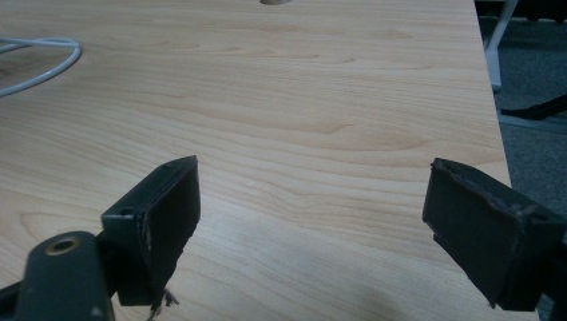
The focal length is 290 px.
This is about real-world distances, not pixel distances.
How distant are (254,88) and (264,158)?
8.4 centimetres

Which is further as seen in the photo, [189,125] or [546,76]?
[546,76]

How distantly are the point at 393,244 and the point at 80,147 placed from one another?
20.9 cm

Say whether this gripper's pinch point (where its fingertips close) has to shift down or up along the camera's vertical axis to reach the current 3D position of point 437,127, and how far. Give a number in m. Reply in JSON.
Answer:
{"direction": "up", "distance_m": 0.028}

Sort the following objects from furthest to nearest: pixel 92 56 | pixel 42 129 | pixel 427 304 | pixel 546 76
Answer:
pixel 546 76 → pixel 92 56 → pixel 42 129 → pixel 427 304

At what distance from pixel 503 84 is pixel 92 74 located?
1537 mm

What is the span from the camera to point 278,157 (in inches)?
7.07

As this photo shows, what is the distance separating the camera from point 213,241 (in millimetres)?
141

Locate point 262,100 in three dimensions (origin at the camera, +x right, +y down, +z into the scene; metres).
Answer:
(-0.016, -0.046, 0.226)

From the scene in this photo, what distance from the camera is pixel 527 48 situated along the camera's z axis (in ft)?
4.885

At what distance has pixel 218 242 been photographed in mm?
140

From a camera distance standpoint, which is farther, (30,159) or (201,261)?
(30,159)

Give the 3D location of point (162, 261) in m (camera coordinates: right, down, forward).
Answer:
(-0.030, 0.026, 0.073)

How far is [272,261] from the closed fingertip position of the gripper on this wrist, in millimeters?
46

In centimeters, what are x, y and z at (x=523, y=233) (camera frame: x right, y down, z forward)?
(4.9, 1.5, 5.9)

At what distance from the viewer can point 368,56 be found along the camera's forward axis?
0.870 ft

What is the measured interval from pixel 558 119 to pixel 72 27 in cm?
146.5

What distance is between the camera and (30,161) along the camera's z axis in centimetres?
19.5

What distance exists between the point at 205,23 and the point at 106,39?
0.120 meters

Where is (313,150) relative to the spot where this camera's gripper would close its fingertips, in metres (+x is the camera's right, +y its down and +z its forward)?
(0.010, -0.013, 0.069)

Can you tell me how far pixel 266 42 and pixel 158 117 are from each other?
148 mm

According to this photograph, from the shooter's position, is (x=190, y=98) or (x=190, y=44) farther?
(x=190, y=44)

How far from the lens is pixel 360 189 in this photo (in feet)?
0.515

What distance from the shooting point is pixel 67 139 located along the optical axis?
0.209 meters

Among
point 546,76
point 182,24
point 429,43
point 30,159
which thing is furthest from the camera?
point 546,76

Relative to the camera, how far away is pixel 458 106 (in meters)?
0.203

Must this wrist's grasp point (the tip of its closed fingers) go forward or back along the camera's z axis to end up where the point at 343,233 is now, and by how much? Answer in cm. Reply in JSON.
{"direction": "forward", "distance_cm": 2.6}
